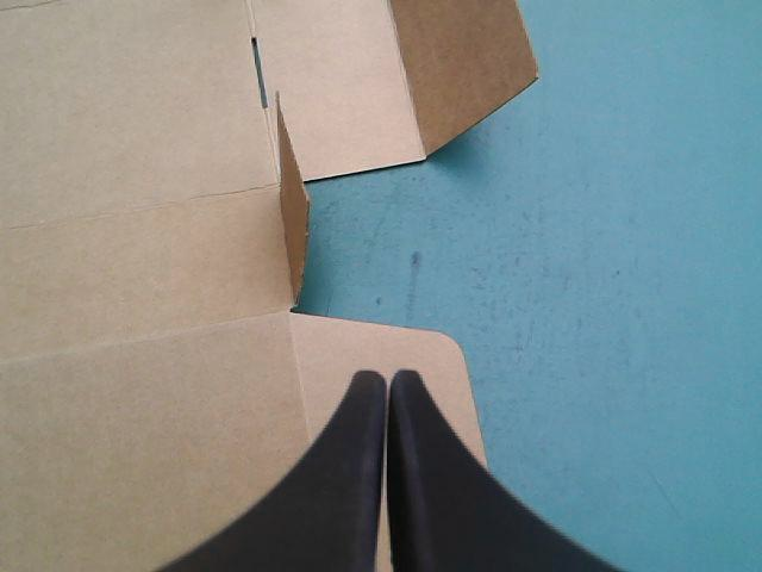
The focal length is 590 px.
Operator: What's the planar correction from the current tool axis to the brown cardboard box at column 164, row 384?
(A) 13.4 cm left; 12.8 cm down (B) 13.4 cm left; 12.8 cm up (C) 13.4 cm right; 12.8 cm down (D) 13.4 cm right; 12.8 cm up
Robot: A
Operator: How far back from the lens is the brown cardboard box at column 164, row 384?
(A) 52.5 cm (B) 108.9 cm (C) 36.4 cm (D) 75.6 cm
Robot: C
